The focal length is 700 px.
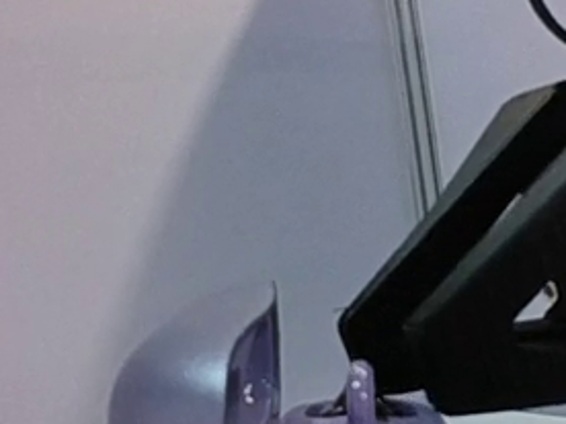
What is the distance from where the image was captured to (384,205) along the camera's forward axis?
3.037 feet

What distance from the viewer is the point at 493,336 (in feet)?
0.344

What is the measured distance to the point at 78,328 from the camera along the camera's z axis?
609mm

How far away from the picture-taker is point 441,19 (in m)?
0.931

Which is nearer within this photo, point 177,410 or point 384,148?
point 177,410

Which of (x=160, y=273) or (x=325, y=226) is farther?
(x=325, y=226)

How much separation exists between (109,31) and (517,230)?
1.965 feet

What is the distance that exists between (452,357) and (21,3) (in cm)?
57.8

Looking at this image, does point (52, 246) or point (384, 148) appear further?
point (384, 148)

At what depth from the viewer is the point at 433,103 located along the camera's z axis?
0.966m

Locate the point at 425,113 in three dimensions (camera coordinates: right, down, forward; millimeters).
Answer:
(199, -139, 963)

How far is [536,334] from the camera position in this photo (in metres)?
0.111

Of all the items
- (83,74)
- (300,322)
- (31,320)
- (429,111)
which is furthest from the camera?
(429,111)

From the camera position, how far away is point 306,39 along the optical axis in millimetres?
834

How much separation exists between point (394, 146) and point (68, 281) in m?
0.511

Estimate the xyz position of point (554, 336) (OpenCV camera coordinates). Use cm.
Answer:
(4.6, 2.1, 11.1)

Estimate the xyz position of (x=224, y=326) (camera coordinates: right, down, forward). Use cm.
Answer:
(-0.8, 1.5, 9.4)

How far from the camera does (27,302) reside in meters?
0.576

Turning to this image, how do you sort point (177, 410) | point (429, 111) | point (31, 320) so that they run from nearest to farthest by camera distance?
point (177, 410) < point (31, 320) < point (429, 111)

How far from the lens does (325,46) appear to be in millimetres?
856

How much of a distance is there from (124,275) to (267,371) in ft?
1.855

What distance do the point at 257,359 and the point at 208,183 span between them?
2.068ft
